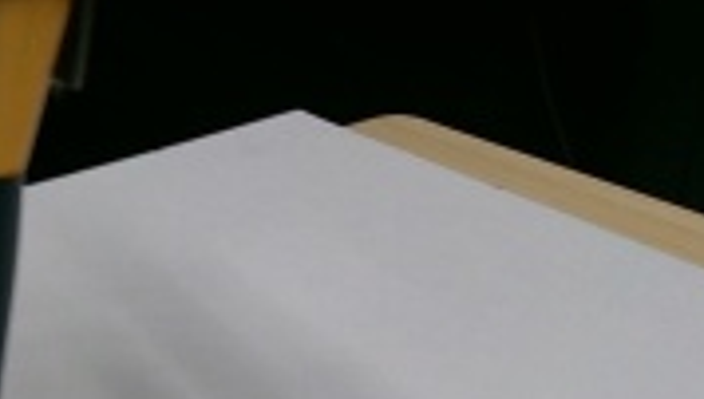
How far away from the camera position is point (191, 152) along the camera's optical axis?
0.59 m

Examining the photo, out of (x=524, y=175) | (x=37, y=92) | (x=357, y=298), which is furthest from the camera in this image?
(x=524, y=175)

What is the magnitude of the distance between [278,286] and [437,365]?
0.326 feet

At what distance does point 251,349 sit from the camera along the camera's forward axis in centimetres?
36.9

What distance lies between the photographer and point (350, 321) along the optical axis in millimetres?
388

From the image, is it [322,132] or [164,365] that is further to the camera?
[322,132]

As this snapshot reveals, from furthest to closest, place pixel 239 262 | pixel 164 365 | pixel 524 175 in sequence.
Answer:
pixel 524 175, pixel 239 262, pixel 164 365

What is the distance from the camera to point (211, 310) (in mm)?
400

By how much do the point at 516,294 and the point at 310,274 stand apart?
100 mm

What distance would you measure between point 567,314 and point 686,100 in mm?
1084

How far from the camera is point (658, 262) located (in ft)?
1.43

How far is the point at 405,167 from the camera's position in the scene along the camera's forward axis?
1.821ft

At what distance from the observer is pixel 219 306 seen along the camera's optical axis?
40.2 centimetres

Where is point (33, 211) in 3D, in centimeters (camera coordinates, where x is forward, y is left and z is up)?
(51.1, 19.5, -0.7)

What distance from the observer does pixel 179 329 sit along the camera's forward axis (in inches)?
15.08

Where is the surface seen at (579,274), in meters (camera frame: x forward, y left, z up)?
(0.426, -0.108, -0.037)

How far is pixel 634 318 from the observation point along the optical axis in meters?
0.39

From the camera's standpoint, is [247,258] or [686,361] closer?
[686,361]

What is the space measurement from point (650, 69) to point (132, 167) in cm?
103.9

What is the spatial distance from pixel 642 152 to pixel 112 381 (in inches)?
48.76

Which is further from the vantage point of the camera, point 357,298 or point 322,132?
point 322,132

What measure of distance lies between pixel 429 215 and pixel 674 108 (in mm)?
1018

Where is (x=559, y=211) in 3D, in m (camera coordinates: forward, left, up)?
(0.535, -0.123, -0.009)
